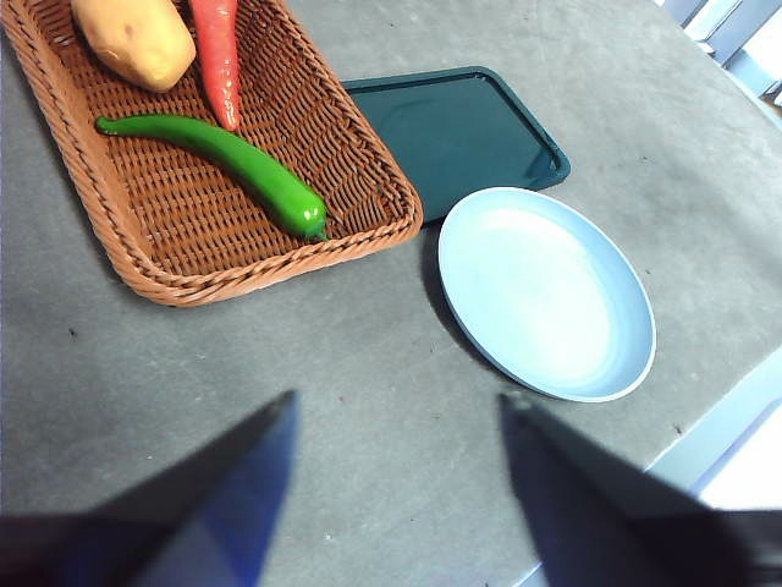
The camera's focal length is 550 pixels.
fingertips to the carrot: 364 mm
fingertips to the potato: 348 mm
